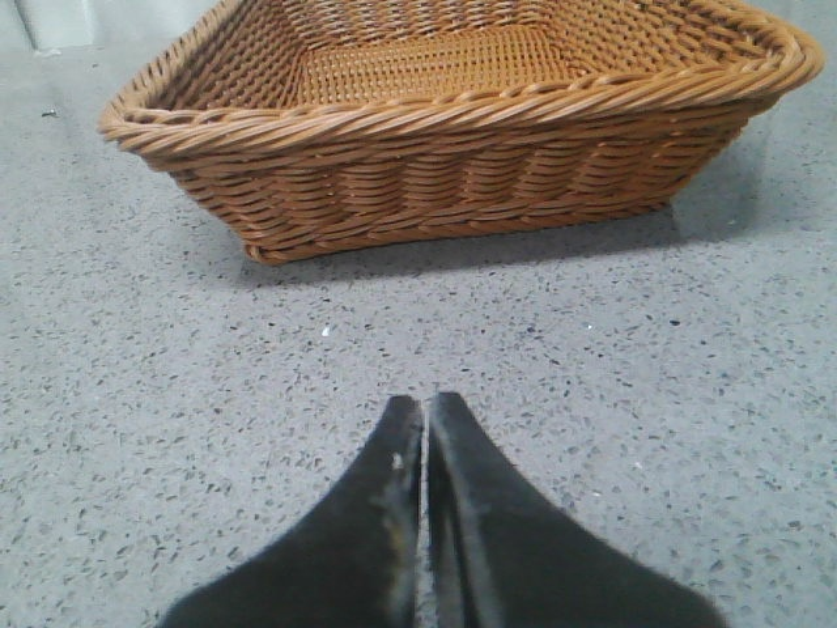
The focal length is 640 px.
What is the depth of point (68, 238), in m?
0.292
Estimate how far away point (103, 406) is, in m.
0.200
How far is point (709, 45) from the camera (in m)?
0.262
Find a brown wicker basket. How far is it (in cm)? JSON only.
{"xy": [458, 145], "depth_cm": 20.7}
